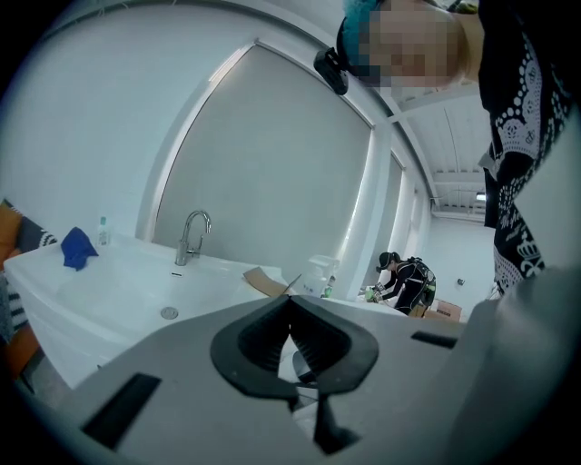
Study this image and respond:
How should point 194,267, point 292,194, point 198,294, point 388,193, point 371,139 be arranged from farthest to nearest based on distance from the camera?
1. point 388,193
2. point 371,139
3. point 292,194
4. point 194,267
5. point 198,294

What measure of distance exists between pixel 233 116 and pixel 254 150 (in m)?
0.281

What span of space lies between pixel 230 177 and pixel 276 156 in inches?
14.13

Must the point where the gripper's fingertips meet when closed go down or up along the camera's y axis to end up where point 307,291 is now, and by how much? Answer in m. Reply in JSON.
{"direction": "down", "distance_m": 0.130}

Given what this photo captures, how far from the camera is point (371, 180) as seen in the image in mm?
1334

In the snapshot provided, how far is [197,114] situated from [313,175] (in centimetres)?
95.0

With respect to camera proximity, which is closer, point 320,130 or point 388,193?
point 320,130

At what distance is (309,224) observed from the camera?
3.682 ft

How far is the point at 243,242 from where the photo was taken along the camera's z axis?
883 millimetres

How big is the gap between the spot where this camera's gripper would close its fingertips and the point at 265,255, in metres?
0.891

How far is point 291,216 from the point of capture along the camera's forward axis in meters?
1.032

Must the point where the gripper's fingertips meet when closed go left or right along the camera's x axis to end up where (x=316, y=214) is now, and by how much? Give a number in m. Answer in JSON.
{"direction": "right", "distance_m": 0.223}

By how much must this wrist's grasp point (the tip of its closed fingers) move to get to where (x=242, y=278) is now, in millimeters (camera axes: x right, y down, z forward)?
(-230, 182, 507)

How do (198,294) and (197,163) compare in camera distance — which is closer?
(198,294)

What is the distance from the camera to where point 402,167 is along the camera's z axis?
74.98 inches

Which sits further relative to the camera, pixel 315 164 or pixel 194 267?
pixel 315 164

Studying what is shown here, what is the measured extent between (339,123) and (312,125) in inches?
14.88

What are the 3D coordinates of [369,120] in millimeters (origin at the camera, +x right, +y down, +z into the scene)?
(1042, -1410, 1336)

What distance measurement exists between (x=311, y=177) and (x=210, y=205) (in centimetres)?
78.4

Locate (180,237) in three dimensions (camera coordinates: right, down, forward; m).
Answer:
(-0.645, 0.049, 0.686)

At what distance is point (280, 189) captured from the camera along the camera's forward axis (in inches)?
37.56

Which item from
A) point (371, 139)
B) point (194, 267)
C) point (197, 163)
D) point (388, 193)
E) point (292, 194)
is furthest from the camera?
point (388, 193)

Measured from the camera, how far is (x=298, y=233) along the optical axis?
1082 mm

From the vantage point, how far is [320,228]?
3.886 feet

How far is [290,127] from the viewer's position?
919 mm

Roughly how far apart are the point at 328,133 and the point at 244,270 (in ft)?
4.329

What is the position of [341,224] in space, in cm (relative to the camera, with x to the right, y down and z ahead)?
(52.6, -4.6, 131.6)
